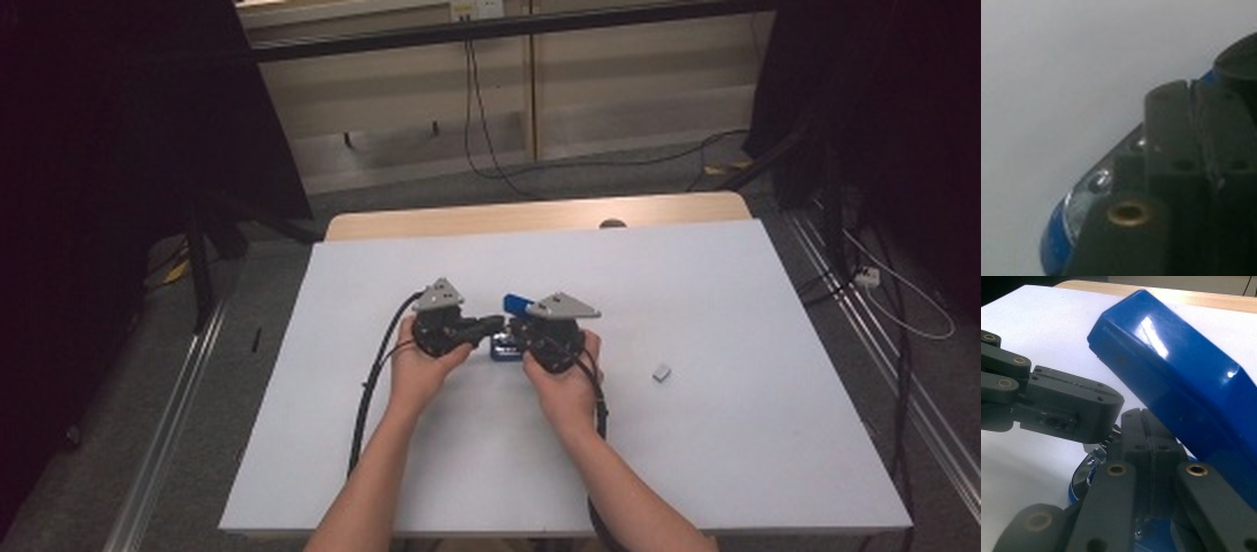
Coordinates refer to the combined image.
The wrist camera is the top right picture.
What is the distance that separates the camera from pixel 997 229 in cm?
14.4

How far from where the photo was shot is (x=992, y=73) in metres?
0.179

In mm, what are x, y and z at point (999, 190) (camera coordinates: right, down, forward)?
(-33, 14, 151)

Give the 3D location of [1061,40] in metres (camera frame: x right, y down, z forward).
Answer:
(-0.020, -0.035, 0.193)

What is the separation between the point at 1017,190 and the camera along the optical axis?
15.2 cm

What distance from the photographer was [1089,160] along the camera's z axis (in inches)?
6.36

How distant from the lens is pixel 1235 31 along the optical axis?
210 mm

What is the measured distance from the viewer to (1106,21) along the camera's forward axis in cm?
20.3

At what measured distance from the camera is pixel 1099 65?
18.8cm

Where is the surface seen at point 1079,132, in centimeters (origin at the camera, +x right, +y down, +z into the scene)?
(-1.2, -0.2, 16.7)

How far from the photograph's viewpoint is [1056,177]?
15.6cm

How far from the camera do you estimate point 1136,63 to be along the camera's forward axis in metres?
0.191
